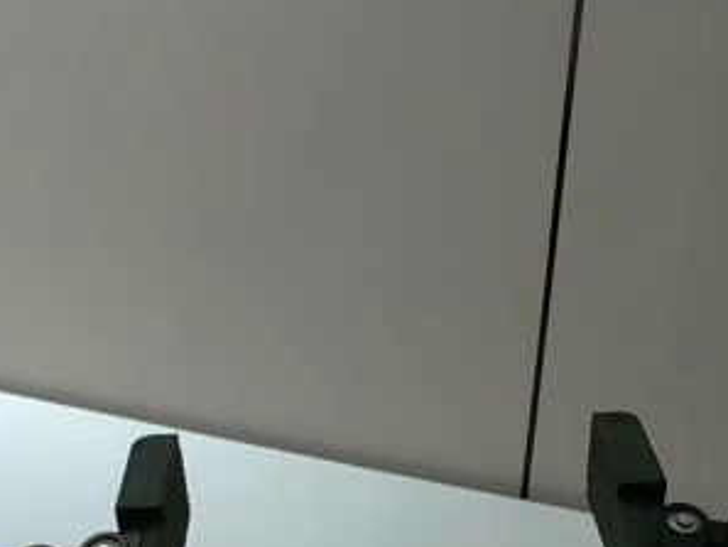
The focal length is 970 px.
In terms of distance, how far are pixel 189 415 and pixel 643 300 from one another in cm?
29.8

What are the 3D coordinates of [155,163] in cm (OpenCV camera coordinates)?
(-12.2, -6.5, 56.1)

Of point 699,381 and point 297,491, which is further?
point 297,491

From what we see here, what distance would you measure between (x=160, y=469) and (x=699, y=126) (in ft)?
1.252

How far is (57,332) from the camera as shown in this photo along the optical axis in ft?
2.087

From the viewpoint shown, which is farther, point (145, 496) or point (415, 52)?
point (415, 52)

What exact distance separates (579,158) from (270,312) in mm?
207

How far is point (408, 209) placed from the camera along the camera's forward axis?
53.0 centimetres

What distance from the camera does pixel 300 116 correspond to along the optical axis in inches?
20.62

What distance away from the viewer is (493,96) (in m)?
0.490

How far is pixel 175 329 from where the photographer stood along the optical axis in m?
0.609

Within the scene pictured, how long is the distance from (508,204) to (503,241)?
0.071ft

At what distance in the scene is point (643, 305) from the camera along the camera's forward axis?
515mm

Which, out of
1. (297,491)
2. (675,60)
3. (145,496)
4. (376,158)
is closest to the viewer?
(145,496)

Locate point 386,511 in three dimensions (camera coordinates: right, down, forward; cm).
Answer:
(1.3, 13.8, 57.3)

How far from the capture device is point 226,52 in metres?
0.519

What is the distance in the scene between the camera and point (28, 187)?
0.594m

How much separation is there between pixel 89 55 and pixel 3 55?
2.26 inches

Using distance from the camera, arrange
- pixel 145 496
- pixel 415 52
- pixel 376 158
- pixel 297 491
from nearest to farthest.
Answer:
pixel 145 496 → pixel 415 52 → pixel 376 158 → pixel 297 491

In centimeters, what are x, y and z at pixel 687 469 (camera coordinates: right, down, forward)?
(18.2, 11.0, 55.1)

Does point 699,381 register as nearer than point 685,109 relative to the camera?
No

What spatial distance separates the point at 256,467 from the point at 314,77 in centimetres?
24.5

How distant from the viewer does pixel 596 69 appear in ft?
1.541
